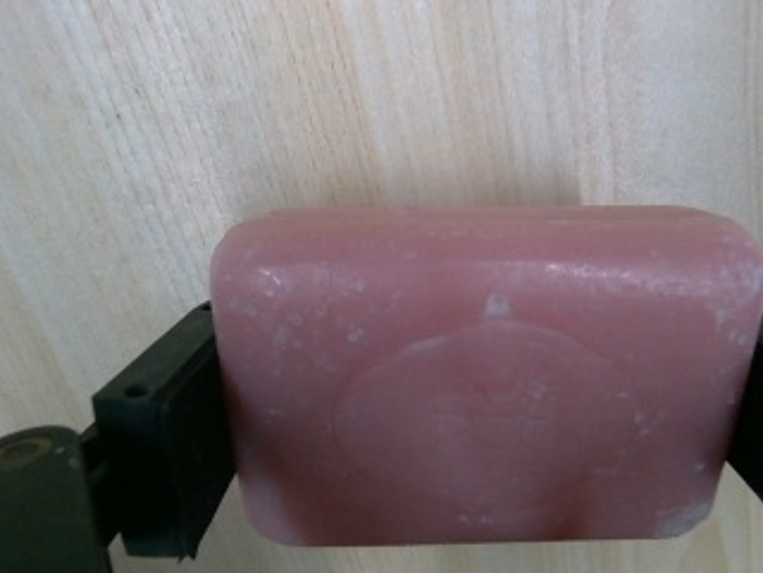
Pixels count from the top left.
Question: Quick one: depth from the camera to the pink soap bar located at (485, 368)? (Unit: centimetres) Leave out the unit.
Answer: 7.1

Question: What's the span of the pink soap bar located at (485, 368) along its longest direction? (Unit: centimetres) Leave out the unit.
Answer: 7.4

